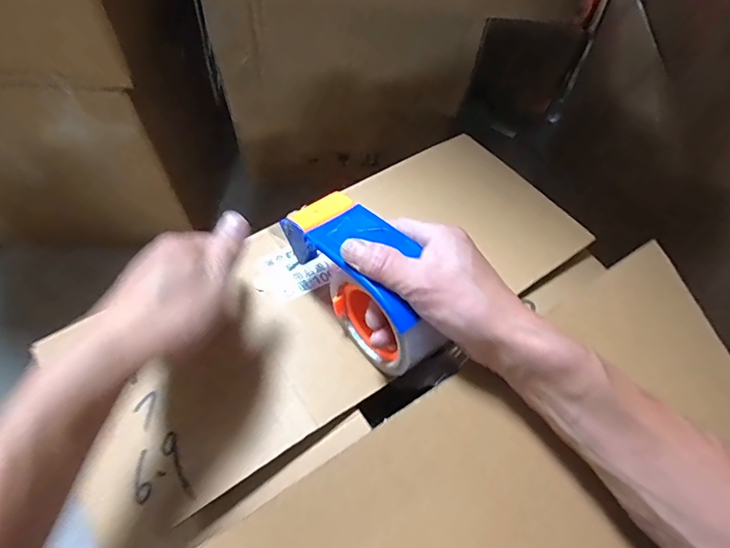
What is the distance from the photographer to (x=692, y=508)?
11.09 inches

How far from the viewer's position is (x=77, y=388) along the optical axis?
21.8 centimetres

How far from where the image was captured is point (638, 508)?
0.30 metres

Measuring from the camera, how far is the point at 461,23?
0.67 metres

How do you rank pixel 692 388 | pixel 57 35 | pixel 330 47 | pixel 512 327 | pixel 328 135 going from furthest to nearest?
pixel 328 135, pixel 330 47, pixel 57 35, pixel 692 388, pixel 512 327

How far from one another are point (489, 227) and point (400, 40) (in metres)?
0.38

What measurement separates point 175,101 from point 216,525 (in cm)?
66.1

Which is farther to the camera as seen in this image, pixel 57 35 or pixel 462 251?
pixel 57 35

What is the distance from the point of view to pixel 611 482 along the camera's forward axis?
301 millimetres

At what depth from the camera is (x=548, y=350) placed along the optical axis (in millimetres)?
291

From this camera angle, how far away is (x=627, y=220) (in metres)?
1.19

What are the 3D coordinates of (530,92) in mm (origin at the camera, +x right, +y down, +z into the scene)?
(394, -431, 1063)

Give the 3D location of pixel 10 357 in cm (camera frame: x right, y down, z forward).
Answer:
(-70.2, 16.5, 88.7)

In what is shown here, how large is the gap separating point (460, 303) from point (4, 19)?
0.57 metres

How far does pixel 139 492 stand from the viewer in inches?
12.48

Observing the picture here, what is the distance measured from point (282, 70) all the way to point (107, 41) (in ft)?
0.95

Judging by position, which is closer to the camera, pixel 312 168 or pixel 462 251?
pixel 462 251

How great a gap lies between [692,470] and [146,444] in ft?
1.23

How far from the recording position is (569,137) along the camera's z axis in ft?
3.81

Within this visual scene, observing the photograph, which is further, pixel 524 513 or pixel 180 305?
pixel 524 513

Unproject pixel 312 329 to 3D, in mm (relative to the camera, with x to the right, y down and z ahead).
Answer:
(-47, 50, 402)

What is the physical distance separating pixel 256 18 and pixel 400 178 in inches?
14.32

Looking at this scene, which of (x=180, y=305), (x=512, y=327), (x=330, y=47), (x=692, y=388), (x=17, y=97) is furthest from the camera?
(x=330, y=47)
